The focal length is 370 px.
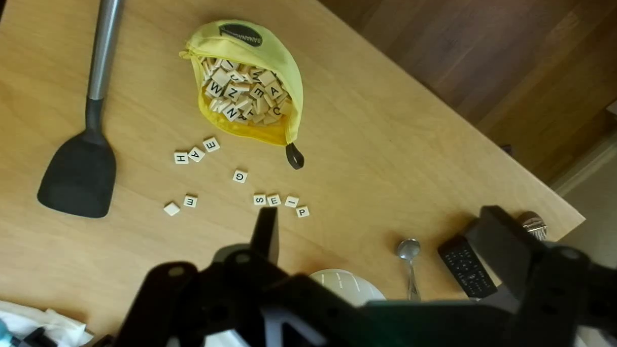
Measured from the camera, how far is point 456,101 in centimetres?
141.8

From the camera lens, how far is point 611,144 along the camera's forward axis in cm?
149.6

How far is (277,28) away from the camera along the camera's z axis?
473 mm

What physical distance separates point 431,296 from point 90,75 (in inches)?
27.31

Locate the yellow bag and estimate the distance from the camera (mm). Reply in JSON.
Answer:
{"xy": [281, 59], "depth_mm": 454}

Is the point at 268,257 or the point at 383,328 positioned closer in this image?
the point at 383,328

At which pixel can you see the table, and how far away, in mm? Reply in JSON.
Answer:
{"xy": [389, 158], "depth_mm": 577}

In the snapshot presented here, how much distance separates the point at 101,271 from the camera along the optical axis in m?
0.67

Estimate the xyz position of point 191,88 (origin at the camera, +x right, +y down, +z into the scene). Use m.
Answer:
(-0.159, -0.115, 0.506)

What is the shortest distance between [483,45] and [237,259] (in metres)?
1.44

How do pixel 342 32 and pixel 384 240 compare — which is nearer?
pixel 342 32

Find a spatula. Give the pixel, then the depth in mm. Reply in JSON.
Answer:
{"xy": [78, 175], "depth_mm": 532}

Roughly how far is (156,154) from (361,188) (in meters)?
0.32

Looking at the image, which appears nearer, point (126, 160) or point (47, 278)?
point (126, 160)

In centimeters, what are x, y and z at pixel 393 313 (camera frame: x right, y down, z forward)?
(2.1, 3.5, 9.3)

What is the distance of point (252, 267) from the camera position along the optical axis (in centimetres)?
11.1

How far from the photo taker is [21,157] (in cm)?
54.4

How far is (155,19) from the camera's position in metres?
0.46

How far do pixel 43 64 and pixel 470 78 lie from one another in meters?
1.31

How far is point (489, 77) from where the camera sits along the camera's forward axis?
1375 mm
